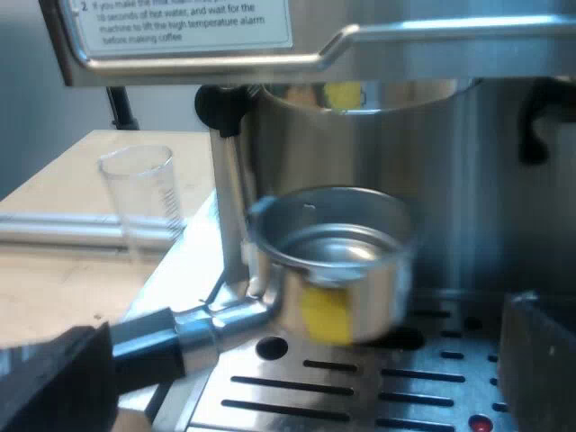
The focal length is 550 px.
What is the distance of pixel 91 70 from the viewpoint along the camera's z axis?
187 mm

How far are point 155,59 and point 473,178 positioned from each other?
189 millimetres

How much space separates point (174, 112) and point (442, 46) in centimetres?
89.6

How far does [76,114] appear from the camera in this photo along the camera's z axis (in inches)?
40.62

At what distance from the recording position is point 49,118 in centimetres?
104.8

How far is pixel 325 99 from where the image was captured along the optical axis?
0.644 ft

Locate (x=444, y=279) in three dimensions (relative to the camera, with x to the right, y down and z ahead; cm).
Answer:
(9.0, 3.3, 33.7)

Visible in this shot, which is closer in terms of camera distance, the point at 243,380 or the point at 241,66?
the point at 241,66

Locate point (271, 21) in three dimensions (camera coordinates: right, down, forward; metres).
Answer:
(-0.007, -0.062, 0.166)

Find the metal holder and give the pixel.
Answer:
[337,261]

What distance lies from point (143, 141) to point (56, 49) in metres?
0.562

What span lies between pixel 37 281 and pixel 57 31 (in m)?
0.360

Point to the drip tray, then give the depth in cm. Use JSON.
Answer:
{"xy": [360, 378], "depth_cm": 29.0}

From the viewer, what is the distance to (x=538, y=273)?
12.67 inches

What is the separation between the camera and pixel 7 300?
46.9 centimetres

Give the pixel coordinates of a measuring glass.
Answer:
[139, 193]

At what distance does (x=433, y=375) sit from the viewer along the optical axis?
28.9 centimetres

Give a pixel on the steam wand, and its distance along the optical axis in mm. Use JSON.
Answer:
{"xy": [236, 183], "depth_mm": 320}

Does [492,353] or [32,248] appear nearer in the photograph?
[492,353]

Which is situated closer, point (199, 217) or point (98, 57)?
point (98, 57)

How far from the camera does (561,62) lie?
15.7 cm
